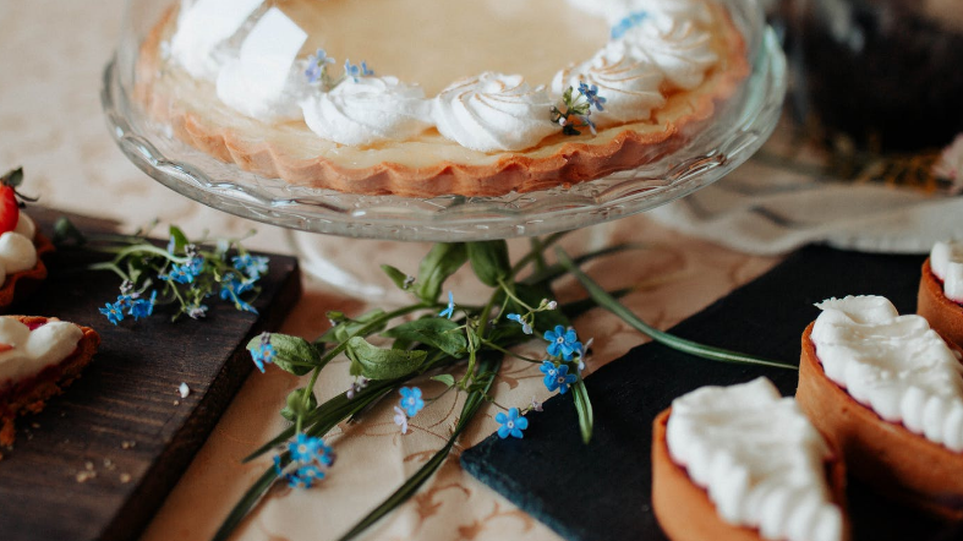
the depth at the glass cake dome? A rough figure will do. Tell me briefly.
The depth is 672 mm.
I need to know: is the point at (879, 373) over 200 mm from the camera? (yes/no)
Yes.
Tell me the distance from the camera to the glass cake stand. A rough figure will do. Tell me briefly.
About 543 mm from the camera.
